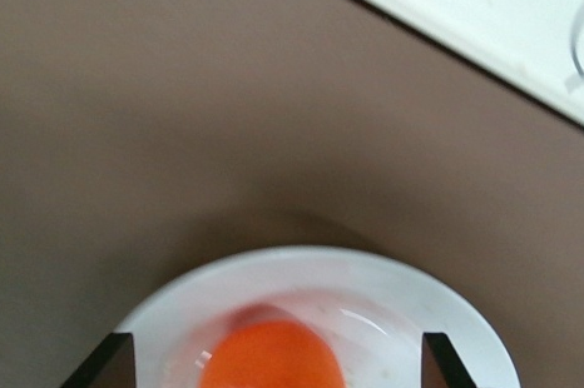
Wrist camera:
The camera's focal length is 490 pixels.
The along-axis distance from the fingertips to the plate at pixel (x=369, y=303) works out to 0.078 meters.
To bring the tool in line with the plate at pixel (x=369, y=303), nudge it right.
